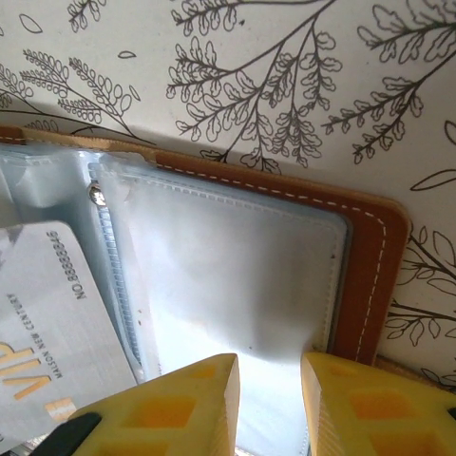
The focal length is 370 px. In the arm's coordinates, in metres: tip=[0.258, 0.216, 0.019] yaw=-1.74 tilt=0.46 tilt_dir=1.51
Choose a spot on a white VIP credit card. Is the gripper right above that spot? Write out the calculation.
White VIP credit card: pixel (43, 355)
Where the gripper would land: (279, 358)
Offset right in the image: about -0.074 m
Offset up in the image: about -0.014 m
Image right, in the arm's axes = (cos(yaw), sin(yaw)) = (cos(-1.74), sin(-1.74)) = (-0.168, -0.986)
Image up, in the arm's axes = (-sin(yaw), cos(yaw)) = (0.986, -0.168)
Move = offset right * image right + offset up * image up = -0.074 * (-0.168, -0.986) + (-0.014) * (0.986, -0.168) = (-0.001, 0.075) m
Target = tip + move = (0.258, 0.216) + (-0.001, 0.075) = (0.257, 0.291) m
Distance to move = sqrt((-0.001)^2 + 0.075^2) = 0.075 m
Lined up (within 0.02 m)? 0.075 >= 0.02, so no
